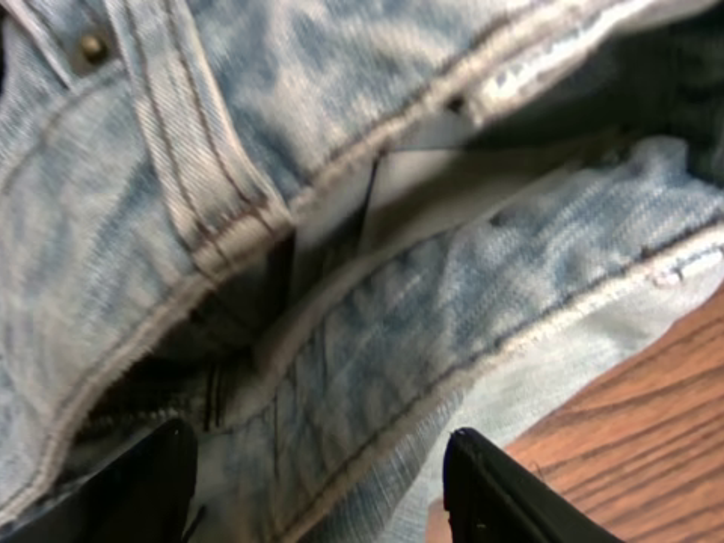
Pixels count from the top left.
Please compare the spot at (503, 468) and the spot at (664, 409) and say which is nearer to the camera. the spot at (503, 468)
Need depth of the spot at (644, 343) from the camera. ~18.7 centimeters
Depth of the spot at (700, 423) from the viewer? ~18.7 centimeters
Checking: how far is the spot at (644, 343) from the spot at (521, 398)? ~5.2 centimeters
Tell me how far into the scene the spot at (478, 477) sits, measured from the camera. ~7.8 centimeters
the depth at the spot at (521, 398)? ~17.6 centimeters
